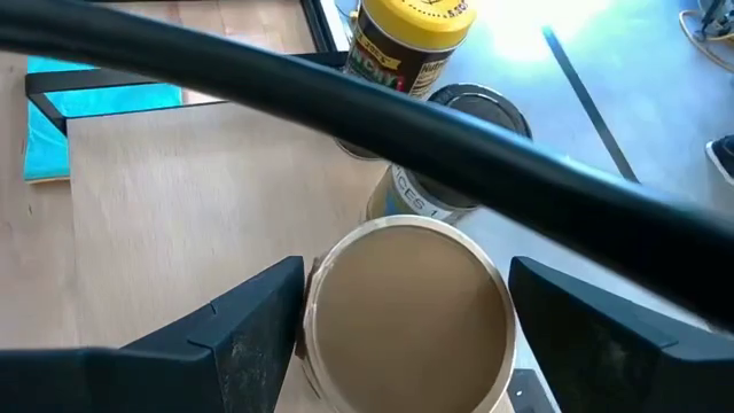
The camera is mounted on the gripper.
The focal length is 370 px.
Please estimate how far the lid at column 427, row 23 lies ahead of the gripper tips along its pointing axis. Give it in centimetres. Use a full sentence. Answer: The lid at column 427, row 23 lies ahead of the gripper tips, along the gripper axis, by 6.7 cm.
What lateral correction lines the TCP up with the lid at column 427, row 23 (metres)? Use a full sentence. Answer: The side-to-side move that centers the gripper on the lid at column 427, row 23 is 0.011 m to the right.
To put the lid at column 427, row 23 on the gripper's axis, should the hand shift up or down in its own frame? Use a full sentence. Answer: For pointing at the lid at column 427, row 23, the required vertical shift in the end effector's frame is up.
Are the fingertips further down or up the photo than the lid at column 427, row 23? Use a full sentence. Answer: The fingertips are further down in the photo.
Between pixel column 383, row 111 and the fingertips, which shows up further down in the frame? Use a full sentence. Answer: The fingertips are further down in the frame.
